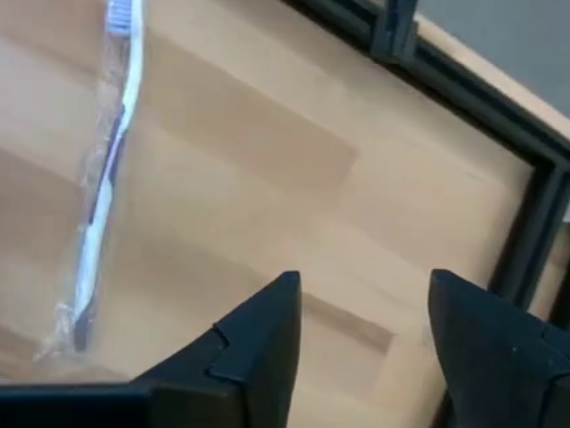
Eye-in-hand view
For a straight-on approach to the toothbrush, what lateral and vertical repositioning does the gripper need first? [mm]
113 left, 66 up
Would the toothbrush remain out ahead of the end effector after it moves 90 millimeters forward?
Yes
